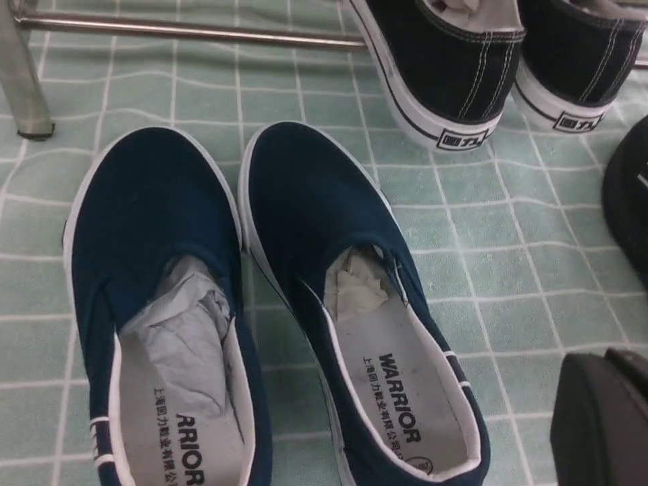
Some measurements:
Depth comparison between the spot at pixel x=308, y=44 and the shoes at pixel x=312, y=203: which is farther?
spot at pixel x=308, y=44
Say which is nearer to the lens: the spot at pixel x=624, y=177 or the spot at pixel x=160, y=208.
spot at pixel x=160, y=208
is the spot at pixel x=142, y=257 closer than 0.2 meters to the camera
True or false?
False.
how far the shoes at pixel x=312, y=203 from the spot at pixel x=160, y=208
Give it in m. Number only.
0.079
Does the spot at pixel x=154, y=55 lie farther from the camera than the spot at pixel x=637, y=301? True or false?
True.
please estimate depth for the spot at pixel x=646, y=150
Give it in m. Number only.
0.453
